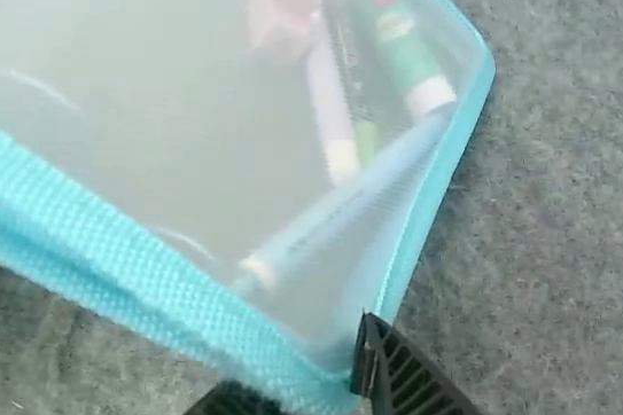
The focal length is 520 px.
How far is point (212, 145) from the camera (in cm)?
20.3
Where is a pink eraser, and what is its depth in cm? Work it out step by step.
Position in the image: (281, 17)
Opposite edges: (249, 29), (313, 29)
Size in pixels = 313 - 249 = 64 px
Physical size ≈ 2.6 cm
Distance from the camera = focal length · physical size / size in pixels = 520 · 2.6 / 64 = 21.1 cm
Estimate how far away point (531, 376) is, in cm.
22.1
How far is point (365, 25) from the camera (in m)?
0.219
